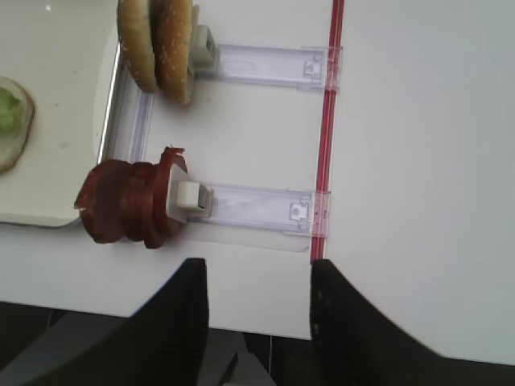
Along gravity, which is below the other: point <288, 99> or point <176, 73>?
Point <288, 99>
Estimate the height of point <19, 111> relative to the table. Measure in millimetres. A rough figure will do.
19 millimetres
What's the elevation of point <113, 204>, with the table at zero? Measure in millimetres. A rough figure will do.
55 millimetres
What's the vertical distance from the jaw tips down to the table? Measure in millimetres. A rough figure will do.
203 millimetres
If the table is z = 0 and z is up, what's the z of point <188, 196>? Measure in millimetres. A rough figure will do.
43 millimetres
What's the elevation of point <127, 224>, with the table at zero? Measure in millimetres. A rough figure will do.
50 millimetres
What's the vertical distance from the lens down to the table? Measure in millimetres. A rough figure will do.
328 millimetres
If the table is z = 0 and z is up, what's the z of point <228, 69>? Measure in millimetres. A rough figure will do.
0 millimetres
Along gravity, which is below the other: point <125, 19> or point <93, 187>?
Point <93, 187>
